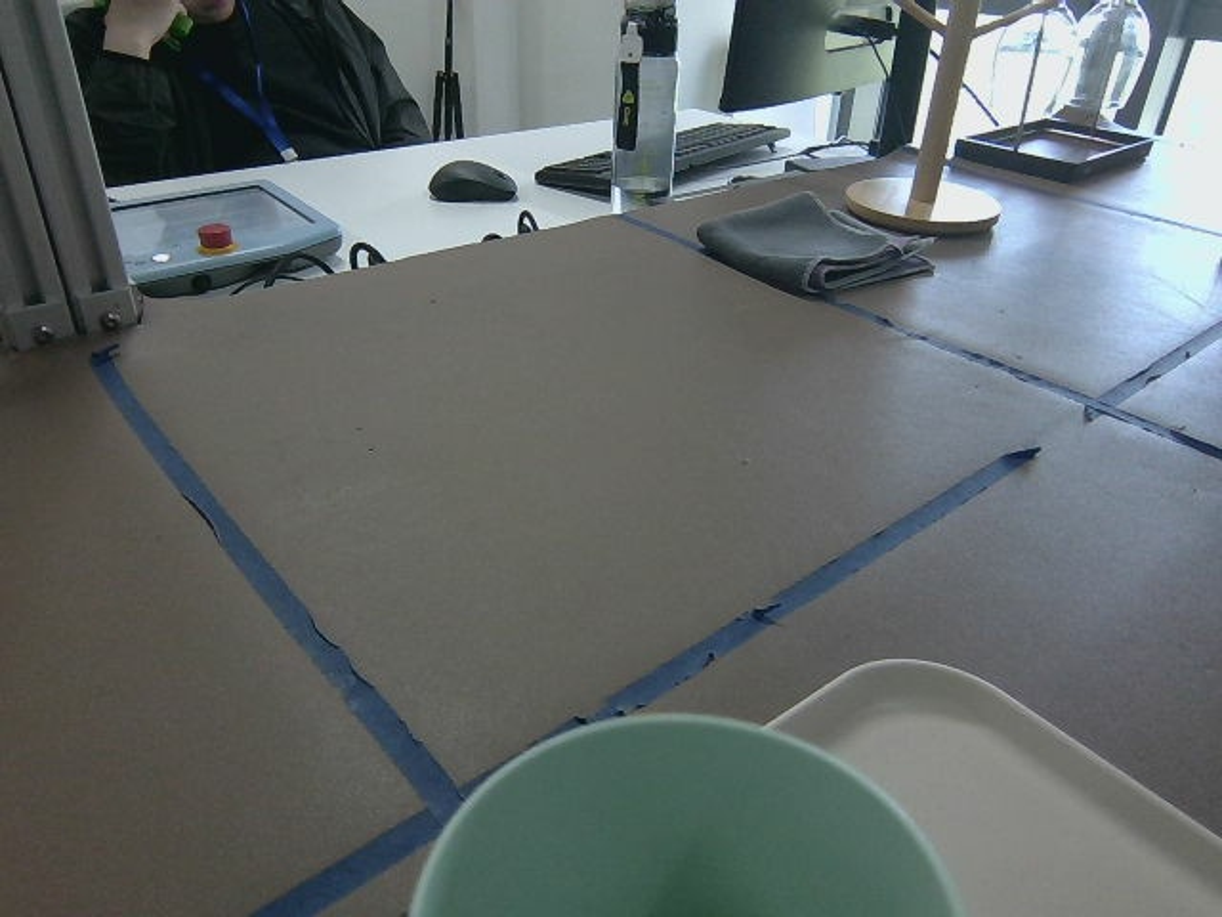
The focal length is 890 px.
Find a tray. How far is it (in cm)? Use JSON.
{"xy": [1041, 830], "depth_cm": 24.4}
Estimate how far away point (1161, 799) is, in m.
0.244
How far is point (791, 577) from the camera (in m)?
0.337
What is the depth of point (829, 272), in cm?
59.3
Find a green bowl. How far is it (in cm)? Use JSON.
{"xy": [638, 816], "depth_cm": 17.5}
